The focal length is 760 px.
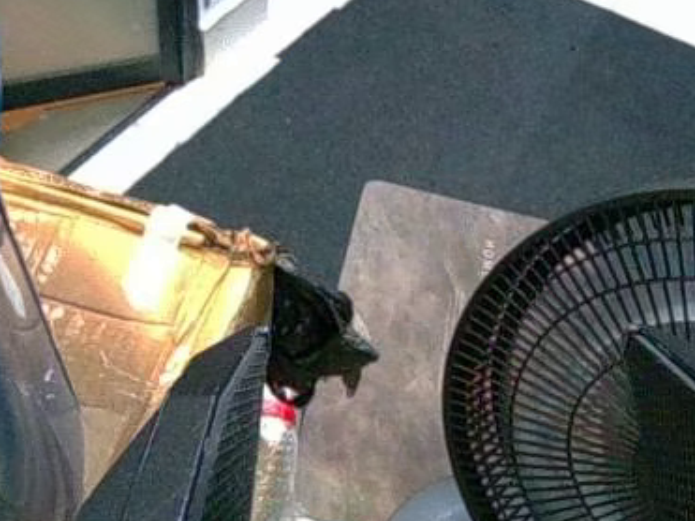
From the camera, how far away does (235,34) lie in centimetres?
120.8

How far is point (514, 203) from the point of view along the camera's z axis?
43.16 inches

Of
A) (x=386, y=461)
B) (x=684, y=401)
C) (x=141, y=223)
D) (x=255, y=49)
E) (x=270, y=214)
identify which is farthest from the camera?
(x=255, y=49)

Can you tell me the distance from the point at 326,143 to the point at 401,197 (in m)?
0.14

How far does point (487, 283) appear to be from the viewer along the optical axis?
42.9 cm

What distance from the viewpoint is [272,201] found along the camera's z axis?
1.04 meters

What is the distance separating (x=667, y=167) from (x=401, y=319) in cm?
54.2

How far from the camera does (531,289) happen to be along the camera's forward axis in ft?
1.42

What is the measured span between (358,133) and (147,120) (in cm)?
30.9

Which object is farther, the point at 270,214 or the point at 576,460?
the point at 270,214

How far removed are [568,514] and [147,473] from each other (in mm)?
448

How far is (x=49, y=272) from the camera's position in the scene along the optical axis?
1.466ft

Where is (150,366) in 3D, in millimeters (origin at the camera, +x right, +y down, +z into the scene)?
(-109, 59, 426)

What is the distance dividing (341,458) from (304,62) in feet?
2.16

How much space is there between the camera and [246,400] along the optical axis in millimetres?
98

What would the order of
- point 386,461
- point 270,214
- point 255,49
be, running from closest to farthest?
point 386,461
point 270,214
point 255,49

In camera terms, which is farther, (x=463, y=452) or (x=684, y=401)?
(x=463, y=452)

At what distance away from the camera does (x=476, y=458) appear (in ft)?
1.62

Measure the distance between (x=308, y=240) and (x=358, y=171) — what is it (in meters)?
0.15

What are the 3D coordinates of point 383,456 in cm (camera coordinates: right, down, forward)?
(4.1, 22.2, 86.0)

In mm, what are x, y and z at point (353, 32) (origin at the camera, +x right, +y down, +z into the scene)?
(10, -388, 1290)

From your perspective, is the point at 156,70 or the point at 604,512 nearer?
the point at 604,512

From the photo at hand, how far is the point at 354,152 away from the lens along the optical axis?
43.93 inches
